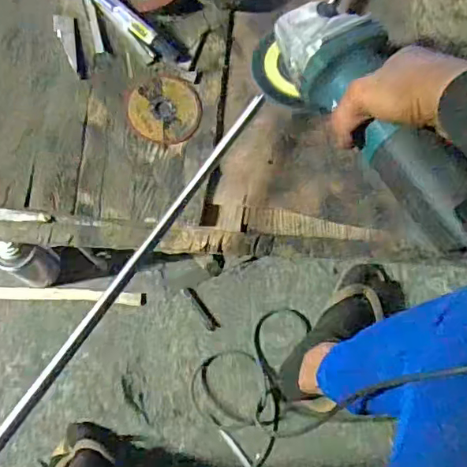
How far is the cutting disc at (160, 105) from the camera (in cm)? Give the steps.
Edge pixels: (126, 111), (202, 110)
Actual span ~ 7.4 cm
Span in the image = sqrt((202 - 126)**2 + (111 - 110)**2) = 76 px
Focal length ~ 540 px
Depth = focal length * actual span / span in the image = 540 * 7.4 / 76 = 52.6 cm
